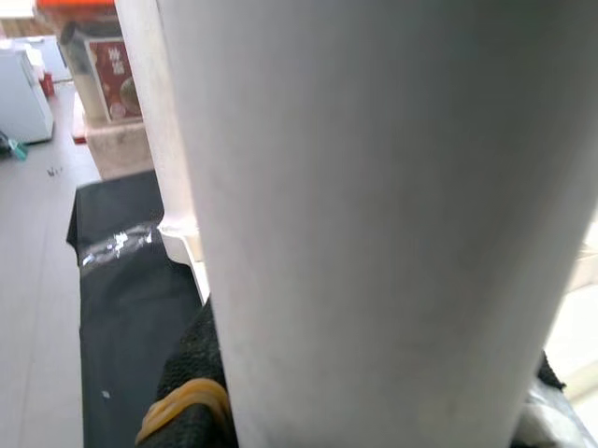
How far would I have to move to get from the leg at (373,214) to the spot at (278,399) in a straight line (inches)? 1.5 in.
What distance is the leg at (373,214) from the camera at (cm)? 4.7 cm.
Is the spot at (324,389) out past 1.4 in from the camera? Yes.
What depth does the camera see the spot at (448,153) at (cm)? 4.5 cm.
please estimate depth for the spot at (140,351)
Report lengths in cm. 29.1 cm.
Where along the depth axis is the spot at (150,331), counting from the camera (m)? 0.308 m.
